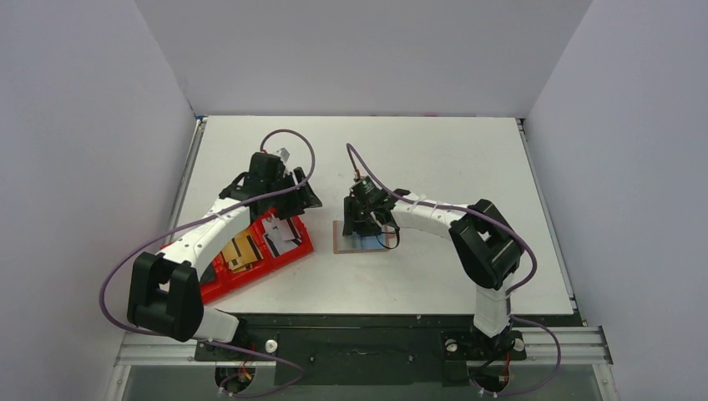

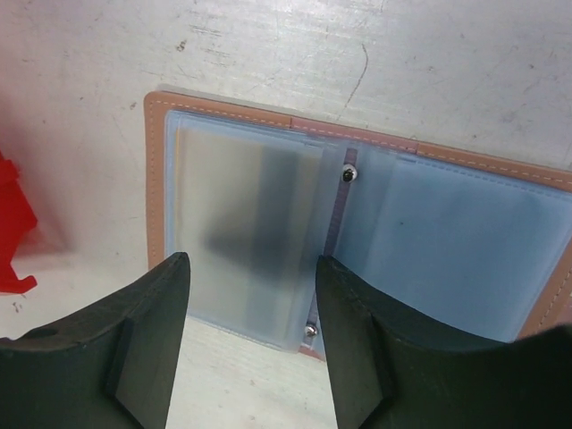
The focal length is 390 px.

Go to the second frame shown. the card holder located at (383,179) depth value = 13 cm.
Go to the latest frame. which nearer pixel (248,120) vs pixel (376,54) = Pixel (376,54).
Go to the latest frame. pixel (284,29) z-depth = 13 cm.
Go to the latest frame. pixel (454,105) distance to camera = 12 cm.
